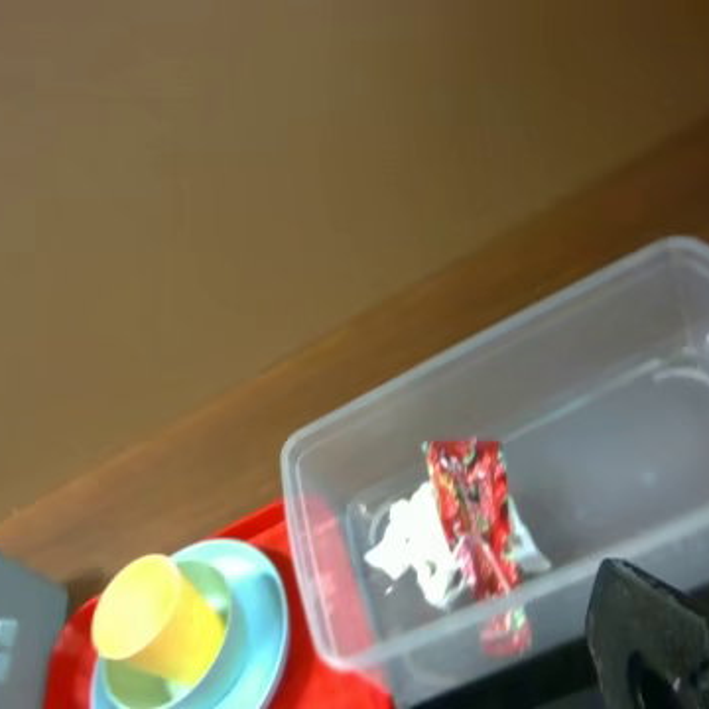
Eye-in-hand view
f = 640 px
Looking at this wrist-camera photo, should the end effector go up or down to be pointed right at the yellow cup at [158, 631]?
Down.

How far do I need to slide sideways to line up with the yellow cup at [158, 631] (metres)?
Left by 0.084 metres.

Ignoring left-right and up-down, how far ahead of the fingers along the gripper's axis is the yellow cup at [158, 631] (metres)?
0.238 metres.

